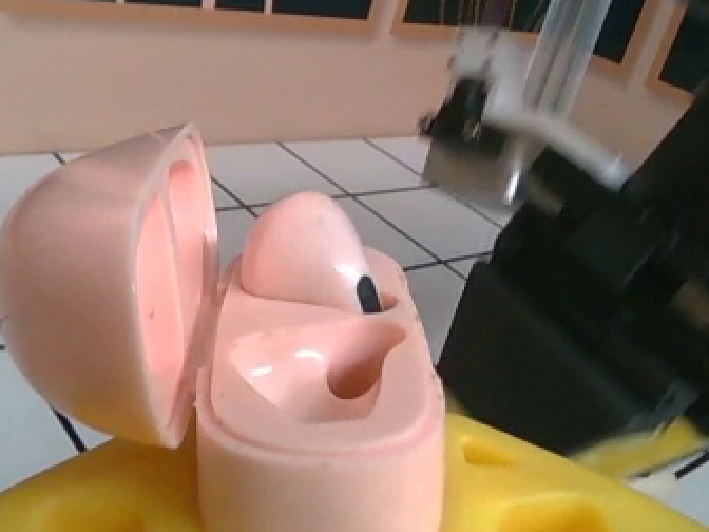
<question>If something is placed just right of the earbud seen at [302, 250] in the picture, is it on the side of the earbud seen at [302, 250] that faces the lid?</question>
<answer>no</answer>
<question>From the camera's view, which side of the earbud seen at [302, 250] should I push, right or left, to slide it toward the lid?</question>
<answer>right</answer>
